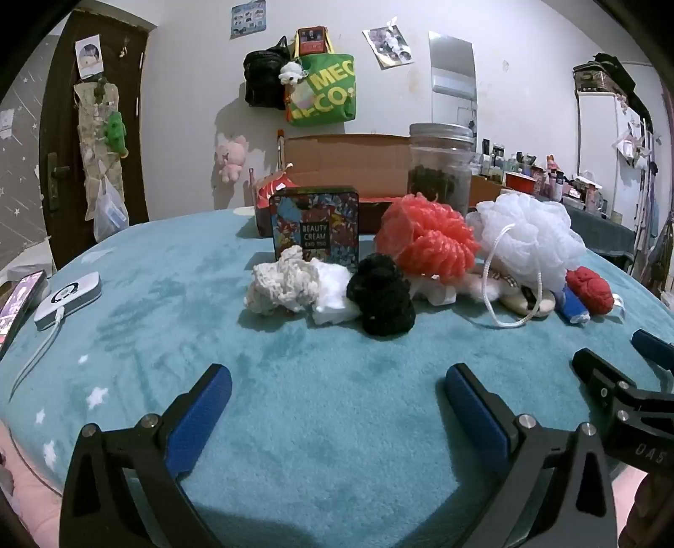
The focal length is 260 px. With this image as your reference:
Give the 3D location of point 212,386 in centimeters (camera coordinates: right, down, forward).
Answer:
(-4.9, 3.6, 8.7)

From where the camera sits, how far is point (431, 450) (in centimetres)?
7.8

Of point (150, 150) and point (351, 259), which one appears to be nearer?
point (351, 259)

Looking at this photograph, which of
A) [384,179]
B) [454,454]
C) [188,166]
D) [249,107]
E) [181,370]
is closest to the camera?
[454,454]

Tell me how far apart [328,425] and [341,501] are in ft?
0.11

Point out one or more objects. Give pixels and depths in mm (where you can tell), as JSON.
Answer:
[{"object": "white folded cloth", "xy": [334, 295], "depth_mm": 146}, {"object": "black fuzzy knit ball", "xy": [381, 295], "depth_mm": 132}, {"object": "open brown cardboard box", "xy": [346, 165], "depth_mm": 483}, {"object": "teal plush blanket", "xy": [319, 421], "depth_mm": 92}, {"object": "coral-red mesh bath pouf", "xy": [426, 240]}]

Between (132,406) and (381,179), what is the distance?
54.1 centimetres

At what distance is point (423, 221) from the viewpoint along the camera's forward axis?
139mm

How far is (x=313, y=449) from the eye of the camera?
8.1cm

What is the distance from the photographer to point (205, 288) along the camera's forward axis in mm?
188

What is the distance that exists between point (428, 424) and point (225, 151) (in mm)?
1412

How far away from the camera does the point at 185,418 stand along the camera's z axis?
0.07m

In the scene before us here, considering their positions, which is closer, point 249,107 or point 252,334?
point 252,334

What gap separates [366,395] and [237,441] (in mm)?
57

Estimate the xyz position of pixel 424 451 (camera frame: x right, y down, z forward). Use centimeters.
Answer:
(3.2, 5.8, 7.8)

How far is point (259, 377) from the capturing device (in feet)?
0.37

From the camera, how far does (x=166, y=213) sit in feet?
4.28

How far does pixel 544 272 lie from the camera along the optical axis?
0.436 feet
